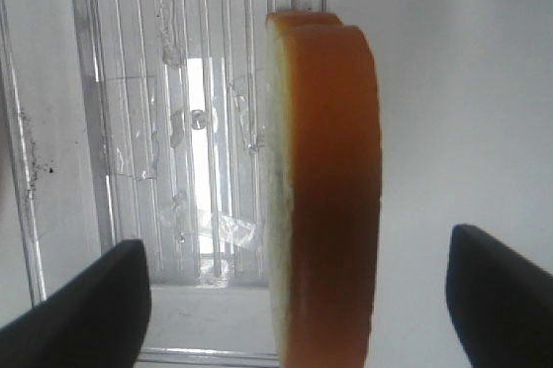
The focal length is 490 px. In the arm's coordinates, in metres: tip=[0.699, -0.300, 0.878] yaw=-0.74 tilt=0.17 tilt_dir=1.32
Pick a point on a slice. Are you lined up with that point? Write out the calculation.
Slice: at (322, 162)
Where the gripper would land: (290, 267)
Error right in the image ≈ 0.008 m
Error up in the image ≈ 0.029 m
Image right, in the arm's axes = (cos(yaw), sin(yaw)) = (cos(-0.74), sin(-0.74)) = (0.738, -0.674)
Image up, in the arm's axes = (-sin(yaw), cos(yaw)) = (0.674, 0.738)
Move = error right × image right + error up × image up = 0.008 × (0.738, -0.674) + 0.029 × (0.674, 0.738) = (0.025, 0.016) m
Goal = tip + move = (0.699, -0.300) + (0.025, 0.016) = (0.724, -0.284) m
Length of the move = √(0.025² + 0.016²) = 0.030 m
Lined up (within 0.02 m)? 0.030 ≥ 0.02, so no
